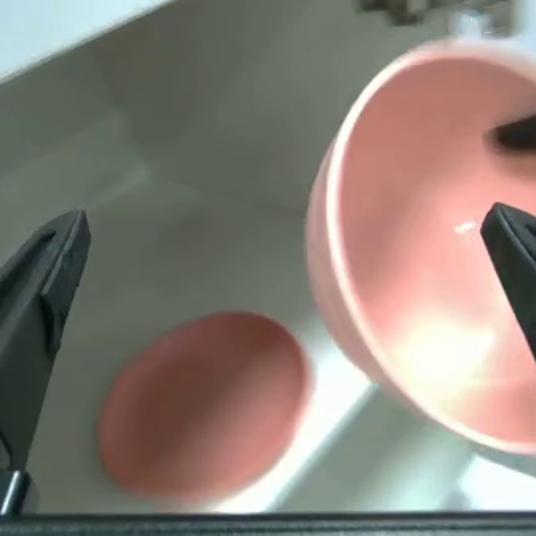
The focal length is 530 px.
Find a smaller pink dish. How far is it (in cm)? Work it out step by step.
Location: (207, 400)
Opposite edges: (121, 484), (290, 336)
Apparent size = sqrt((290 - 121)^2 + (484 - 336)^2) = 225 px
True size: about 17.2 cm
Depth = focal length * true size / apparent size = 530 * 17.2 / 225 = 40.5 cm
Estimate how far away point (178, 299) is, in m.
0.506
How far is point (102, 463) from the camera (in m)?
0.393
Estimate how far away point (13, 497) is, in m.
0.067
